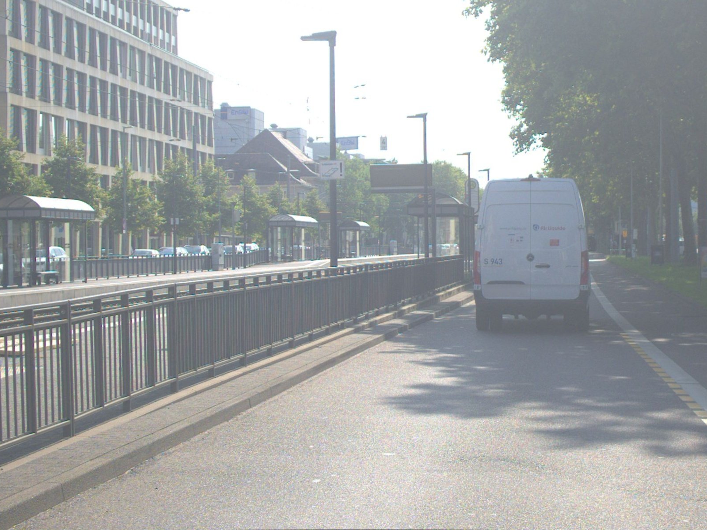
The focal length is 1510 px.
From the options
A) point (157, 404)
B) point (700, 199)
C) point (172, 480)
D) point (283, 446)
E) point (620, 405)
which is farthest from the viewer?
point (700, 199)

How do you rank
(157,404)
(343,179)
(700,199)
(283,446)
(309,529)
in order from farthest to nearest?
(700,199), (343,179), (157,404), (283,446), (309,529)

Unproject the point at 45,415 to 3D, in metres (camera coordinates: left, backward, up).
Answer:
(2.41, -11.83, -1.17)

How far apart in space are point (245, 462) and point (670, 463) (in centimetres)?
300

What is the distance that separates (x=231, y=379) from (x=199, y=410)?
2.34 m

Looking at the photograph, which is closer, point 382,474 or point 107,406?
point 382,474

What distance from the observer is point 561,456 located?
11.0 meters

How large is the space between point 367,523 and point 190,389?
5.12 meters

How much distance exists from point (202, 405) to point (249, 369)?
301 centimetres

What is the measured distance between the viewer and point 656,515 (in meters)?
8.58

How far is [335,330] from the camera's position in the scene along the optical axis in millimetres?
22478

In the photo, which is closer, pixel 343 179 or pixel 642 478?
pixel 642 478

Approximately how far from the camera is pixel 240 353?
15.5 metres

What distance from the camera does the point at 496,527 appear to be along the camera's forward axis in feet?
26.6

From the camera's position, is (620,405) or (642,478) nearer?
(642,478)

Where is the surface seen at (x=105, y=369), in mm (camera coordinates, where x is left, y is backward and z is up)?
(1831, -11204, -770)

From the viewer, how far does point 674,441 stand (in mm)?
11806

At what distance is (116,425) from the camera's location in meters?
11.3

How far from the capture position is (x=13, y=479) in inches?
352

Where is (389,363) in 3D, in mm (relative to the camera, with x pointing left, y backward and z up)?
(-440, -18786, -1219)

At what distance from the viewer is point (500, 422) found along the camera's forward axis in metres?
13.0

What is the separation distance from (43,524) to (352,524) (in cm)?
164

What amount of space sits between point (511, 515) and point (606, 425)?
14.7 feet
